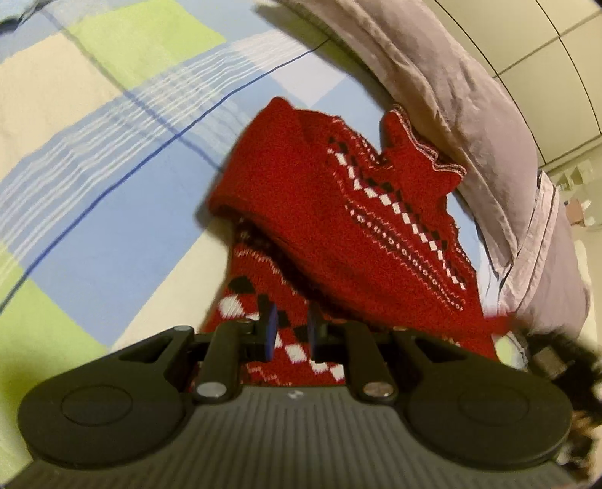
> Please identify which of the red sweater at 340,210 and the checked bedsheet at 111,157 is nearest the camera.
the checked bedsheet
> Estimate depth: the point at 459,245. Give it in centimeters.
43.3 centimeters
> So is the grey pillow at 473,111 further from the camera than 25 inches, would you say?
nope
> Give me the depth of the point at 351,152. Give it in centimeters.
31.3 centimeters
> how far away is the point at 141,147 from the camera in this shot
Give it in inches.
7.5 inches
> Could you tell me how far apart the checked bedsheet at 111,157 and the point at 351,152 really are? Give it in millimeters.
242 millimeters
